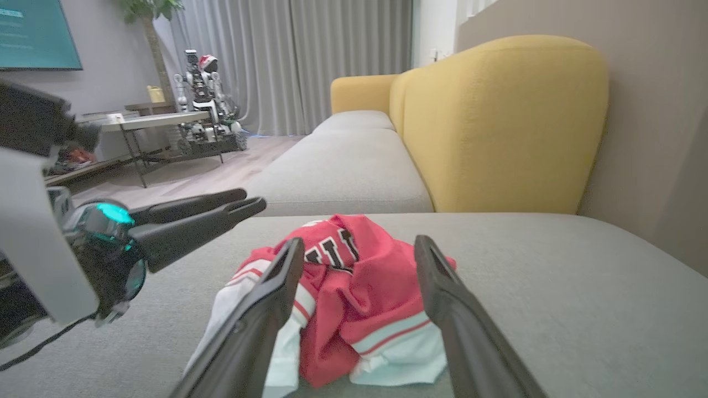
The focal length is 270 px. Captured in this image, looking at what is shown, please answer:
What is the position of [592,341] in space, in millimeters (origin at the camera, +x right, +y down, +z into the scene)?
(213, 127, 237)

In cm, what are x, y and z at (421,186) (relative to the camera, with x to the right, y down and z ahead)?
(18.1, -3.3, 74.2)

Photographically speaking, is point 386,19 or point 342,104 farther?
point 386,19

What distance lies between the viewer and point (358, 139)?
3.879ft

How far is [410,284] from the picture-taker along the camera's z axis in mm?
204

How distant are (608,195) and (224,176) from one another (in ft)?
7.17

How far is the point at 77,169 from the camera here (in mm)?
1930

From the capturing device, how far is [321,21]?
319.8cm

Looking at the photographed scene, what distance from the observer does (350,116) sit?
6.915ft

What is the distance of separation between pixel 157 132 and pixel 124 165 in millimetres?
536

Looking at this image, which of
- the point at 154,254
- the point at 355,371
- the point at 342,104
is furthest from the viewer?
the point at 342,104

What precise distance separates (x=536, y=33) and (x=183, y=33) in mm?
3978

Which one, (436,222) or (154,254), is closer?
(154,254)

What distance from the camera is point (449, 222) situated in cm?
45.3

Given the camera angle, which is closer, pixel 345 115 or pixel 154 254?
pixel 154 254

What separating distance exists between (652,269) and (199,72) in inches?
124.37

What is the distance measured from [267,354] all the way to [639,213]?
63.5 cm

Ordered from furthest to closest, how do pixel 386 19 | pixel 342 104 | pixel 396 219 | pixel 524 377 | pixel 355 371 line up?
1. pixel 386 19
2. pixel 342 104
3. pixel 396 219
4. pixel 355 371
5. pixel 524 377

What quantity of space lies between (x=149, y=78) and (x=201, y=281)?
11.674ft

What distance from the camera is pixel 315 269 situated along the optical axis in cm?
21.0

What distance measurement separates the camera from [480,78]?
1.700 feet

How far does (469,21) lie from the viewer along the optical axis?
1381mm

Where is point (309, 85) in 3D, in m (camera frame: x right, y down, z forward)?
(-0.568, -1.446, 3.501)
